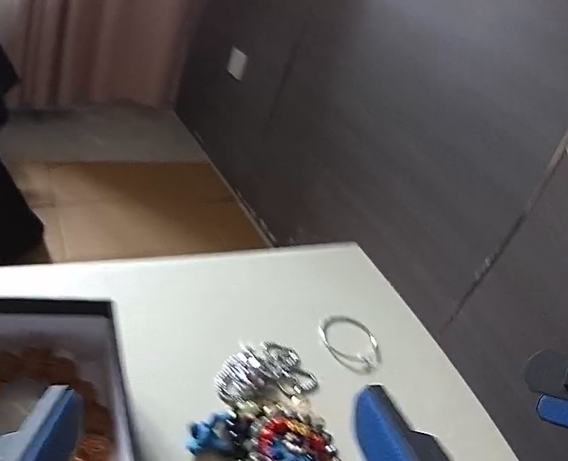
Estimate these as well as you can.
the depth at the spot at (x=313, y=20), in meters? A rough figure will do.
approximately 1.02 m
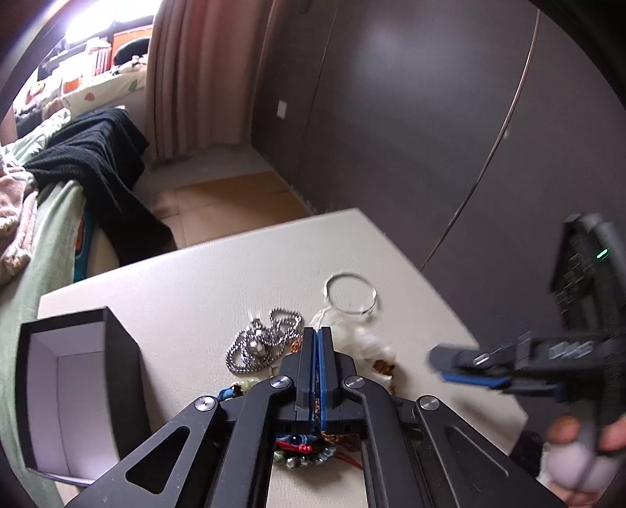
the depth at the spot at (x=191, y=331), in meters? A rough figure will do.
approximately 0.17 m
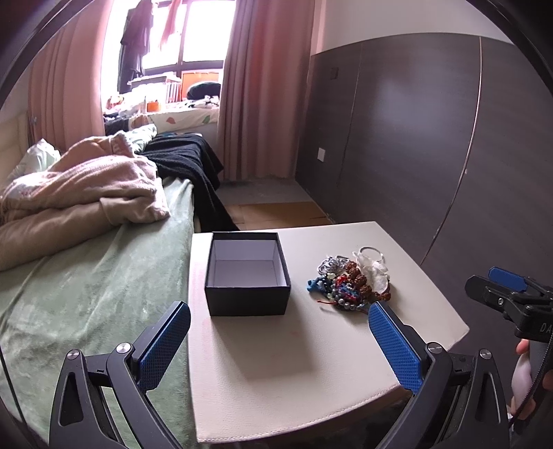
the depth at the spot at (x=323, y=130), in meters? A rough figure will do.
approximately 1.30 m
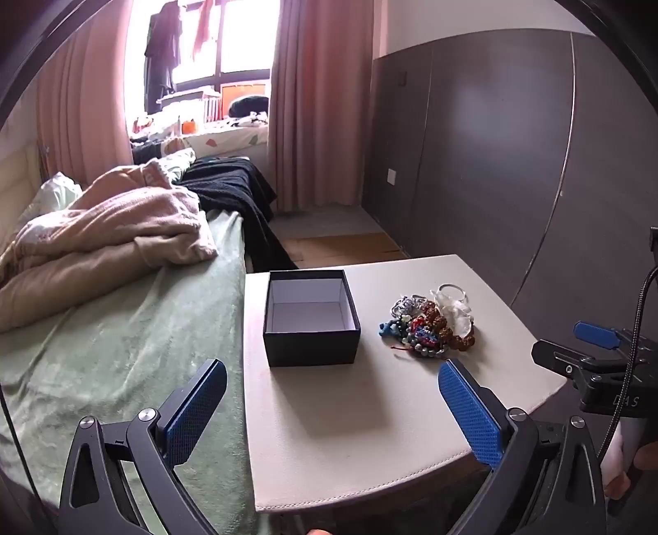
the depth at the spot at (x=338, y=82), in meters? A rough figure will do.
approximately 1.21 m
